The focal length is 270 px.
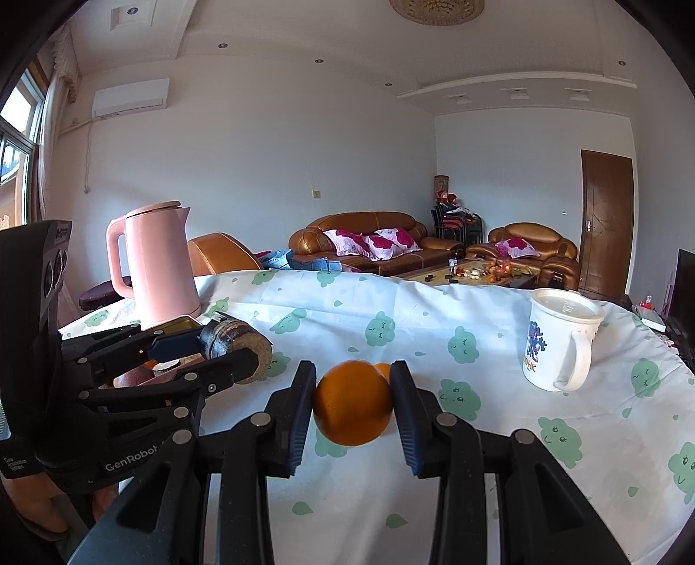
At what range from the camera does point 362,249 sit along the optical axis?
101.32 inches

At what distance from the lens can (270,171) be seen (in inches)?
98.33

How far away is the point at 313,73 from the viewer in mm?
2378

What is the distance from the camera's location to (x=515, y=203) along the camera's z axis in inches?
131.05

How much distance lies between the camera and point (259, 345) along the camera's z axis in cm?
15.6

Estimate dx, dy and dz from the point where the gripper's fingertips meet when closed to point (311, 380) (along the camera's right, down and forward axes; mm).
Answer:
(-18, -2, -22)

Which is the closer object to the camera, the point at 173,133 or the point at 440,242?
the point at 173,133

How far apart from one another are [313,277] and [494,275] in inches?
67.32

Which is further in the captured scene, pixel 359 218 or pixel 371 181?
pixel 371 181

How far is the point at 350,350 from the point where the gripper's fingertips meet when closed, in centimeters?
21.0

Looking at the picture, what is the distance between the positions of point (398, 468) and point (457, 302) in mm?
264

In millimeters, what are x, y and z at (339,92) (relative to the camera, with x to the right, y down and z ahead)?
(-142, -2674, 2685)

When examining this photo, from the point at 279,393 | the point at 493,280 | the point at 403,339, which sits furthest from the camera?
the point at 493,280

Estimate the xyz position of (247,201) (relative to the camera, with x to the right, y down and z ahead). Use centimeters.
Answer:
(-104.5, -99.8, 243.6)

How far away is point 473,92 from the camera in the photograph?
2.705m

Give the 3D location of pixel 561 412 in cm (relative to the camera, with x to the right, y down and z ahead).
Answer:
(21.6, 11.6, 19.1)

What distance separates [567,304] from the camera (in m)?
0.232

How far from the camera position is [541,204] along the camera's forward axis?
3.017 meters

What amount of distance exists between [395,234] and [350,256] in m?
0.959

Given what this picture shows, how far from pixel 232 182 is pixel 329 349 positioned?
8.395 ft

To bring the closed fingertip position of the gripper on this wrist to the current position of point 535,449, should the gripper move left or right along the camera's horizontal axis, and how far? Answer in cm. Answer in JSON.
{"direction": "right", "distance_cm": 5.4}

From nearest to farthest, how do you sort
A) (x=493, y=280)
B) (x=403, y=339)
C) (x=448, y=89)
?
1. (x=403, y=339)
2. (x=493, y=280)
3. (x=448, y=89)

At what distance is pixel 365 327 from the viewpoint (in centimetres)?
39.5

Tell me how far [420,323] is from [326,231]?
2.507 m

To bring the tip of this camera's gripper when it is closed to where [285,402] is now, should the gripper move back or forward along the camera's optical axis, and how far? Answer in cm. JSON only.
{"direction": "back", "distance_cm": 4.1}

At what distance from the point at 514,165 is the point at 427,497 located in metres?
4.468
